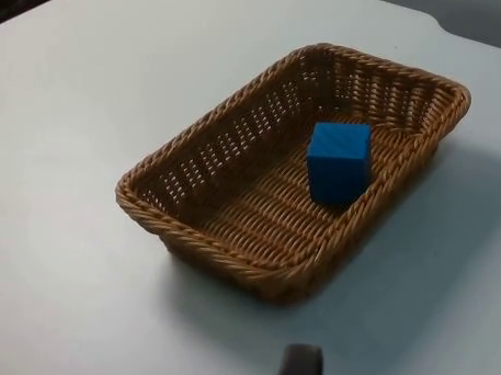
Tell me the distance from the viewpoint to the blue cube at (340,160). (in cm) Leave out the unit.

56.6

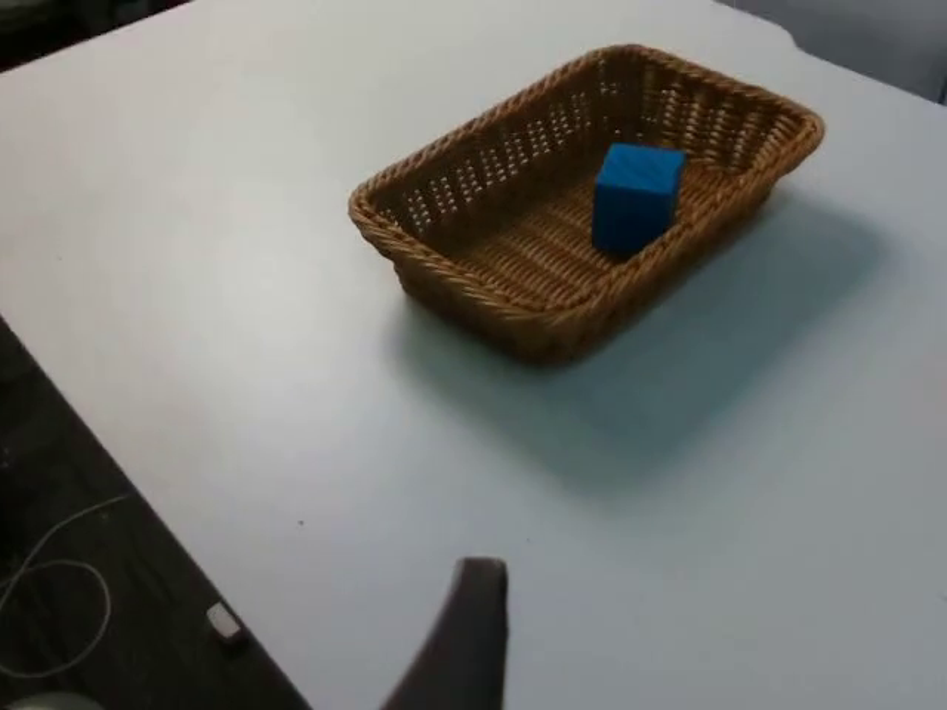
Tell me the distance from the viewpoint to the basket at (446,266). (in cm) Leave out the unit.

52.8

